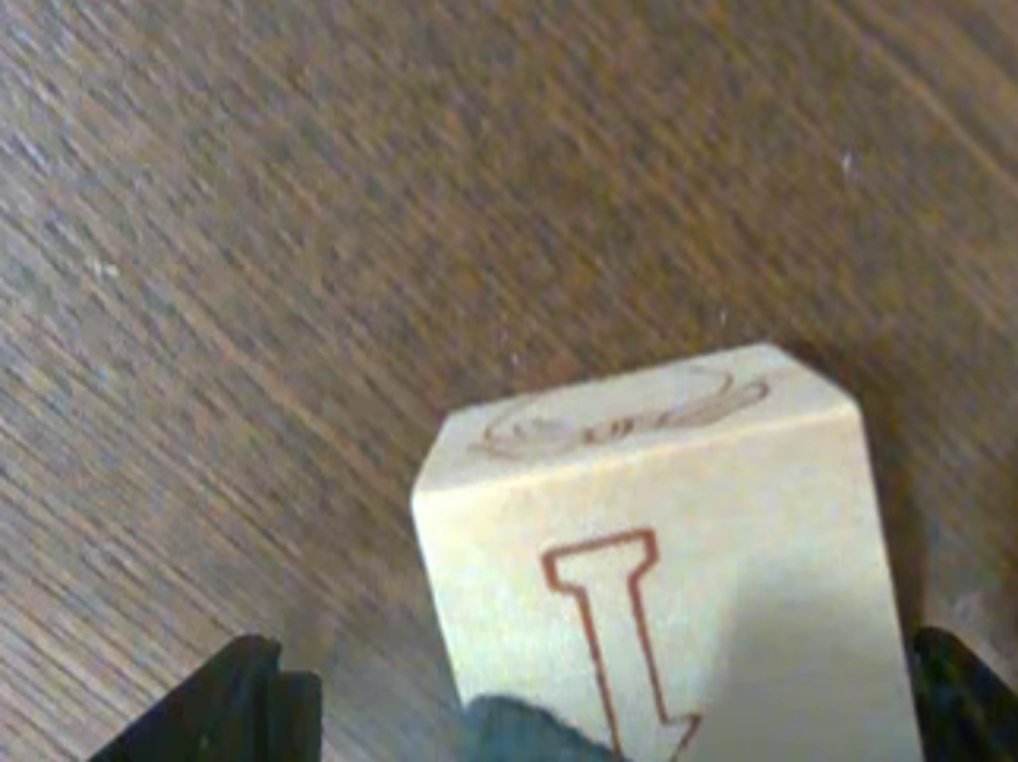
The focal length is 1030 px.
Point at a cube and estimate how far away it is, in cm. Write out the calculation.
Location: (644, 502)
Edges: (448, 648), (888, 567)
Apparent size = √((888 - 448)² + (648 - 567)²) = 447 px
Real size ≈ 3.2 cm
Depth = focal length × real size / apparent size = 1030 × 3.2 / 447 = 7.4 cm
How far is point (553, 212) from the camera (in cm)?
9.8
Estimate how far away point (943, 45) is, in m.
0.096
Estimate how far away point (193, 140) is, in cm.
9.8
